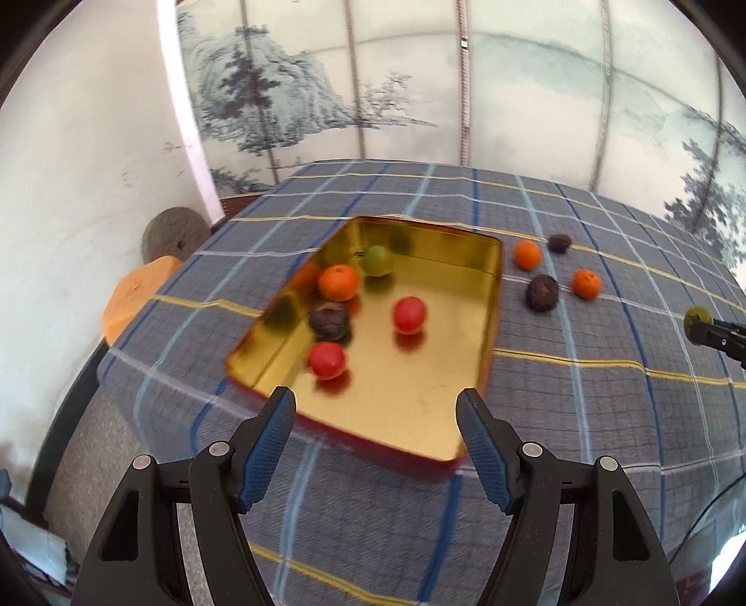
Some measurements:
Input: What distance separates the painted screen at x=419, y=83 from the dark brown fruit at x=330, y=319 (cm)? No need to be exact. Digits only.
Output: 99
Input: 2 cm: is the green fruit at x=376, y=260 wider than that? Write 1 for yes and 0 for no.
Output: 1
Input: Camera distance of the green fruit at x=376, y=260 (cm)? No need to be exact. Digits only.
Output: 30
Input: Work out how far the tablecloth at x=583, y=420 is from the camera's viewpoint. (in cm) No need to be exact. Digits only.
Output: 18
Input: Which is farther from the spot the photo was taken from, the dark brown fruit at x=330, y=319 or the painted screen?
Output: painted screen
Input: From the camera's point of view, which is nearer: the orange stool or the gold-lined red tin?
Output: gold-lined red tin
